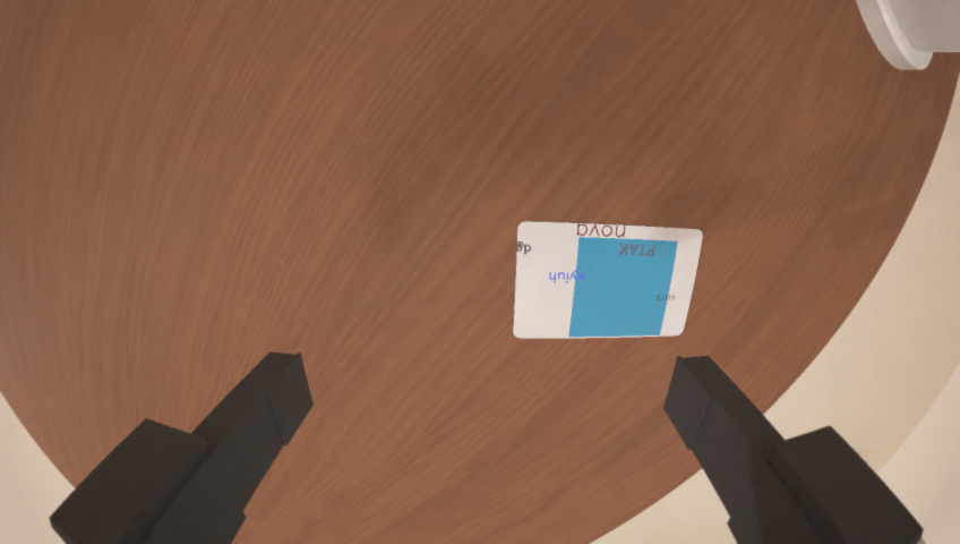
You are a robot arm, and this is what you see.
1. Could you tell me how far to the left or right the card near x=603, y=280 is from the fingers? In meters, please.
Right 0.050 meters
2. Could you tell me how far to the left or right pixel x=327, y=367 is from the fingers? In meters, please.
Left 0.084 meters
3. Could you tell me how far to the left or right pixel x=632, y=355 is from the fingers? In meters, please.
Right 0.071 meters
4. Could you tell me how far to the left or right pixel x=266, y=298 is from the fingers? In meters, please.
Left 0.113 meters
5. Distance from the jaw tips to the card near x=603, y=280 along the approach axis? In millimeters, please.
69 millimeters
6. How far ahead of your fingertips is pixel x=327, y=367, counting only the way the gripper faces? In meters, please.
0.073 meters
